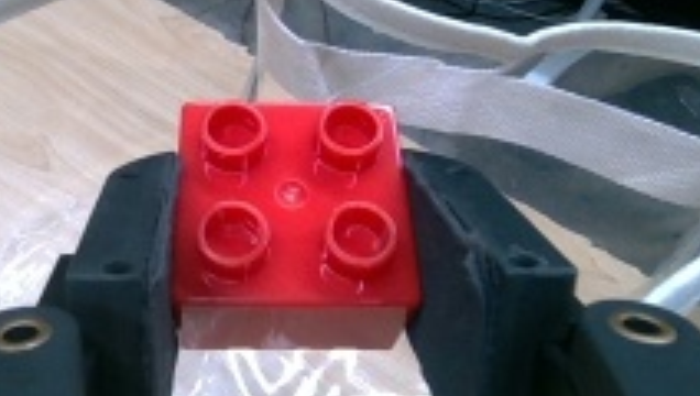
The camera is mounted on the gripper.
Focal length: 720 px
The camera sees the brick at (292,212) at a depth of 10 cm.
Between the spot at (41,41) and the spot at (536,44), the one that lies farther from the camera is the spot at (41,41).
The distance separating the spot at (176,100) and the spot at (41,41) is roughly 11 cm.
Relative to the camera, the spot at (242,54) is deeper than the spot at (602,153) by 23 cm.
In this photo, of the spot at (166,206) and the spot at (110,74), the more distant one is the spot at (110,74).
